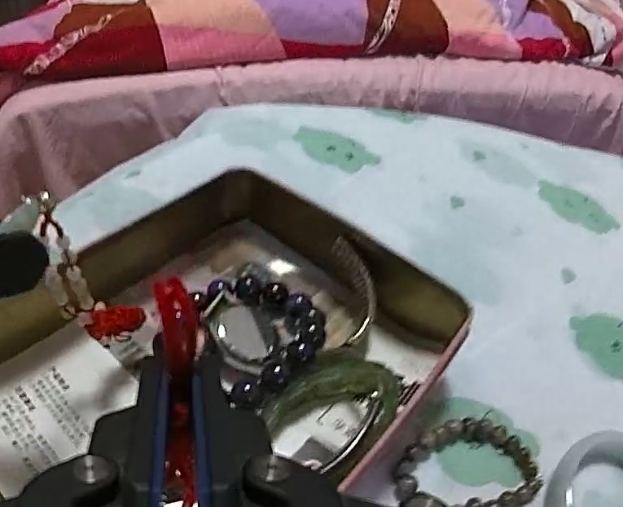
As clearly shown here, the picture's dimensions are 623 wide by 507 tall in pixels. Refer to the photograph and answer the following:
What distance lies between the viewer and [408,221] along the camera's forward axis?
312 millimetres

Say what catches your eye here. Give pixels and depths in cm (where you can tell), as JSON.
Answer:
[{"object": "red cord", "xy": [178, 333]}, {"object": "open tin", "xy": [417, 284], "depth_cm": 22.9}]

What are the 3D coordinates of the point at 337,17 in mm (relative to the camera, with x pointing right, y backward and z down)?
(67, -839, -421)

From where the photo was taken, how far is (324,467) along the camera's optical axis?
190mm

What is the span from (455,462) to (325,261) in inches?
4.80

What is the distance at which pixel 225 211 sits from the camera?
0.916 ft

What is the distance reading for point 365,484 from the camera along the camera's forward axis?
19.3 centimetres

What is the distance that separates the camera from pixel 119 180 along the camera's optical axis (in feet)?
1.029

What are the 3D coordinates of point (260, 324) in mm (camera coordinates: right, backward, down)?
(-23, -229, 32)

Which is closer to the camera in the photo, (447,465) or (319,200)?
(447,465)

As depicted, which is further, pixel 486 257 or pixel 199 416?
pixel 486 257

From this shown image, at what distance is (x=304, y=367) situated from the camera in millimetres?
205

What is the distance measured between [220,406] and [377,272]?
0.154 meters

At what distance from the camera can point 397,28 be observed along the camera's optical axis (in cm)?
87.5

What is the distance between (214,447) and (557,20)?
1299 millimetres

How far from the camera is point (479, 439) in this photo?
212mm

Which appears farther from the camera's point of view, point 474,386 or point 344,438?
point 474,386

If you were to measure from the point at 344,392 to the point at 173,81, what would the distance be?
69.0 centimetres
